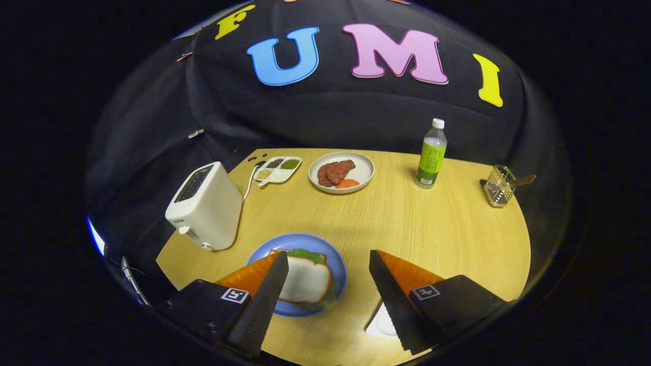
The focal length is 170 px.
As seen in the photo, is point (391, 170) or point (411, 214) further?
point (391, 170)

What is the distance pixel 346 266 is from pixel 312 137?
1.988 ft

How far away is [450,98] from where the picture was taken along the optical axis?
389mm

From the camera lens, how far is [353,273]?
0.268 m

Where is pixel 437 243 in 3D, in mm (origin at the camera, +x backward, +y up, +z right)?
(-279, -128, 222)

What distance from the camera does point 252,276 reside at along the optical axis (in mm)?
94

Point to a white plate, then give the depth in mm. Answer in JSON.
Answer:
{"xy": [363, 170], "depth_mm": 501}

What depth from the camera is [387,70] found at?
39.6 centimetres

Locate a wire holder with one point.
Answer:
(499,185)

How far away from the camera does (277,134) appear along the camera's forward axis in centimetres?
73.1

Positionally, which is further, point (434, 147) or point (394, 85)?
point (394, 85)

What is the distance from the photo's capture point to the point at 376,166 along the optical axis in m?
0.527

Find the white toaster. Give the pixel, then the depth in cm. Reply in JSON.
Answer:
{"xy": [206, 206], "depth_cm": 27.6}

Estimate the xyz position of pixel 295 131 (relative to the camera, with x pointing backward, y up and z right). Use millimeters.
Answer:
(-694, 299, -157)

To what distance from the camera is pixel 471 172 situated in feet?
1.409

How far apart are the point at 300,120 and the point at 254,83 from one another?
0.311 metres

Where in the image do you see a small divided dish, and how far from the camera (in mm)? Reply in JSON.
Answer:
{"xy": [278, 169], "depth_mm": 563}

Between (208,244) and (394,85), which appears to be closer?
(208,244)

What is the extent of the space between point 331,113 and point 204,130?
807 millimetres

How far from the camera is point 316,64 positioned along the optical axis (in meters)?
0.437

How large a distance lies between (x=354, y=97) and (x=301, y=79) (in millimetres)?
222

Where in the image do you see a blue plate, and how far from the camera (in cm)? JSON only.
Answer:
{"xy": [333, 259], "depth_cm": 28.2}

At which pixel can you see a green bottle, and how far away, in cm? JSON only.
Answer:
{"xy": [432, 154], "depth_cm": 34.4}
